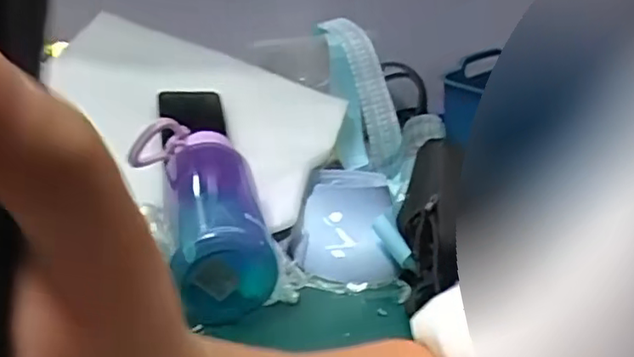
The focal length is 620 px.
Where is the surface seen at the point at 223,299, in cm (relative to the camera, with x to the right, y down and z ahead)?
(-7.4, 9.5, 48.9)

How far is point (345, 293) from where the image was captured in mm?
571

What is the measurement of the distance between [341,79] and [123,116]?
31.0 centimetres

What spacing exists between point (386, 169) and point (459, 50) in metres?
0.408

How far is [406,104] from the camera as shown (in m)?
1.109

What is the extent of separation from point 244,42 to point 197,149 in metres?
0.271

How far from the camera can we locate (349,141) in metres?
0.853

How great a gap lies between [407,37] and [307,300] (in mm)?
545

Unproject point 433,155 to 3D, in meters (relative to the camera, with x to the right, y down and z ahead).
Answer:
(0.133, -0.026, 0.714)

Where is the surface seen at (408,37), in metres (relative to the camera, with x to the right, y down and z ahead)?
(0.141, -0.217, 0.964)

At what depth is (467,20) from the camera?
1091 millimetres

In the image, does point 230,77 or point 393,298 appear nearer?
point 393,298

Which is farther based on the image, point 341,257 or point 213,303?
point 341,257

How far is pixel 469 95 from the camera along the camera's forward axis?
927 millimetres

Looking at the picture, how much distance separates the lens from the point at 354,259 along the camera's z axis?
0.601m

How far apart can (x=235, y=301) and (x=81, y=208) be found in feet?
1.281

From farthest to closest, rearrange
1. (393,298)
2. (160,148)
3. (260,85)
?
(260,85) → (160,148) → (393,298)

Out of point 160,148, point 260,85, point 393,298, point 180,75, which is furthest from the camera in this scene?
point 260,85

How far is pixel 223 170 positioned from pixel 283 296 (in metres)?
0.143

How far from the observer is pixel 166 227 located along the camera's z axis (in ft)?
1.843

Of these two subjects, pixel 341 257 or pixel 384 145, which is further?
pixel 384 145

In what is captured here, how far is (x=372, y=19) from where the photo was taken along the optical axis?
2.840ft

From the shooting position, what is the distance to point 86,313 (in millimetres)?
130
